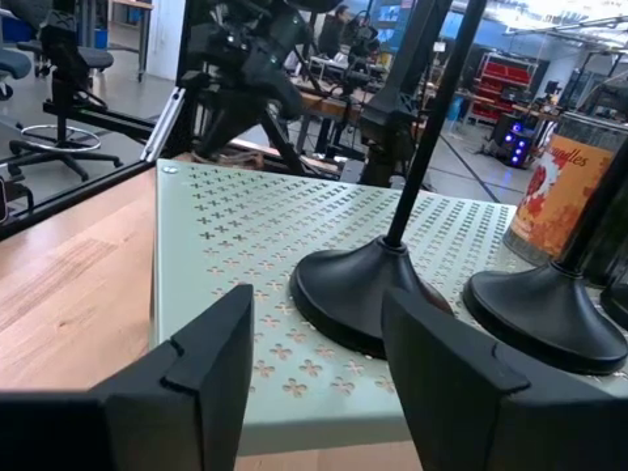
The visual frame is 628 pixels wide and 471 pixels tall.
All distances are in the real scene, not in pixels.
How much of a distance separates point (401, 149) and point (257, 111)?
0.926 ft

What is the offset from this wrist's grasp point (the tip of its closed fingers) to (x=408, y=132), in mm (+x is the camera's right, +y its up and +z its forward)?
(148, 184, 585)

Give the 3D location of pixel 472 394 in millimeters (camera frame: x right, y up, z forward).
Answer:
(24, -24, 66)

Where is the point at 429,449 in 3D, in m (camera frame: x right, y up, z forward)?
(0.022, -0.041, 0.082)

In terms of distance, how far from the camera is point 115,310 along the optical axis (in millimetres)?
344

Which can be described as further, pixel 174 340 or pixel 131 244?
pixel 131 244

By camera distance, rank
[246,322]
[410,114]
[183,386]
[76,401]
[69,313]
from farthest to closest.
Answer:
[410,114] → [69,313] → [246,322] → [183,386] → [76,401]

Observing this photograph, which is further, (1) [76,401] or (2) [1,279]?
(2) [1,279]

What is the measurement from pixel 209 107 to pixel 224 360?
0.507 metres

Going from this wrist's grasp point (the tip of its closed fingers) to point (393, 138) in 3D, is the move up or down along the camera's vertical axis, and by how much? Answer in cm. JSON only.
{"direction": "up", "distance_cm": 17.5}

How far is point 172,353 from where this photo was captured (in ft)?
0.223

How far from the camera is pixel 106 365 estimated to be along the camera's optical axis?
290 mm

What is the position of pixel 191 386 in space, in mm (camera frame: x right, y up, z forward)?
(-17, -21, 59)

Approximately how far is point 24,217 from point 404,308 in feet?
1.557

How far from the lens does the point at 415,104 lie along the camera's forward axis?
67.8 cm

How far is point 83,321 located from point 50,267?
0.286 feet

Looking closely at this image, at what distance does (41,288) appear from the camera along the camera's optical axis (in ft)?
1.127

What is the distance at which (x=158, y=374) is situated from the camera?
0.061 metres

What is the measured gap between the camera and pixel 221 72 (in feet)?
1.656

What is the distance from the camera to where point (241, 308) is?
90 mm

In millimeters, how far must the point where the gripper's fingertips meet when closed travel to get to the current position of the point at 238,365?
32

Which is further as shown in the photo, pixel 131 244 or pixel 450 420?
pixel 131 244

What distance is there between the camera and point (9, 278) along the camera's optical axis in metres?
0.346

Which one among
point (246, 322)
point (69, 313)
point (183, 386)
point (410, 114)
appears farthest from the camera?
point (410, 114)

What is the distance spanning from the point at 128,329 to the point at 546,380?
1.065 feet

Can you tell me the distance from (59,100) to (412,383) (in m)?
0.843

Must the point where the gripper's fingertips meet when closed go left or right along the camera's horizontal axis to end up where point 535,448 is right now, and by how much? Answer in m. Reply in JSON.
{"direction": "right", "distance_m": 0.024}
